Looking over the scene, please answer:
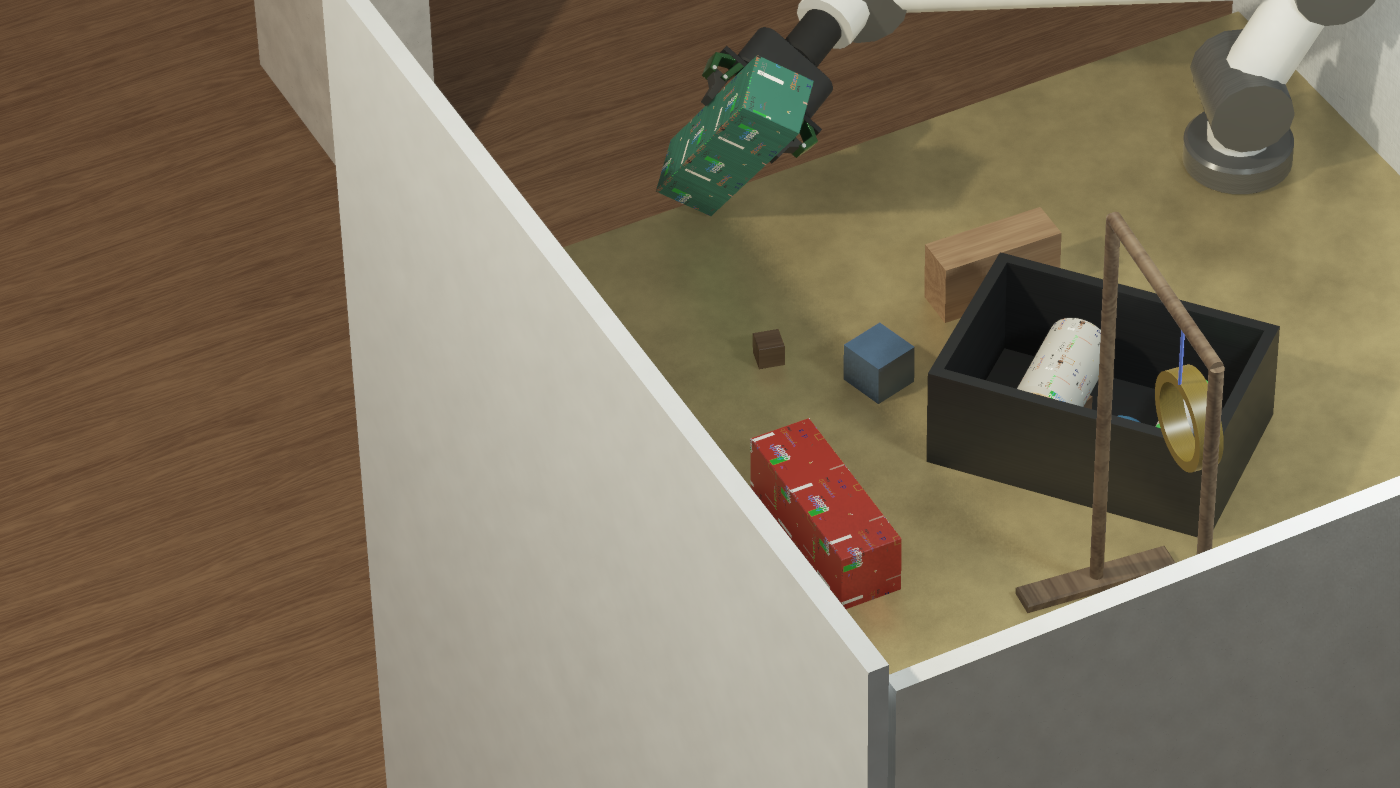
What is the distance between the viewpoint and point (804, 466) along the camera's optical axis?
16.958 feet

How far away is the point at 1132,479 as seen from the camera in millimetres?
5171

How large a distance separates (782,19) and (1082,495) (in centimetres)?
221.2

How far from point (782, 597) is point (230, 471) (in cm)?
221.2

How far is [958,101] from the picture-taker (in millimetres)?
7177

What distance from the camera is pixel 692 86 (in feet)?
23.659

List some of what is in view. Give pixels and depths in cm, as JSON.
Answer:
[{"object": "cube", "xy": [768, 349], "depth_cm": 536.5}, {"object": "box", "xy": [735, 135], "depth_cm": 539.9}]

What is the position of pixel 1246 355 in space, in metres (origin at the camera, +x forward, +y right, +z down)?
(5.264, 0.550, -0.039)

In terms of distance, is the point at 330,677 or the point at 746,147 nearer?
the point at 746,147

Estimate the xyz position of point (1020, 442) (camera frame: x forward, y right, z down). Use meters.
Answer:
(5.202, 0.319, 0.048)

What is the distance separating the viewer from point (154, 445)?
668.7 cm

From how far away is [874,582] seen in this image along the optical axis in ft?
16.774

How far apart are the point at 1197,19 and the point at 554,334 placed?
2.615 metres

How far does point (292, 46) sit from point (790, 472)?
82.86 inches

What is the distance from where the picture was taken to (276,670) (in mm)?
6383

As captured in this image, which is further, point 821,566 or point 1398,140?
point 1398,140

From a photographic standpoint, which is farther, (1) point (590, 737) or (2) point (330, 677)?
(2) point (330, 677)

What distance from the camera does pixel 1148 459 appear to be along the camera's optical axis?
514.5 centimetres
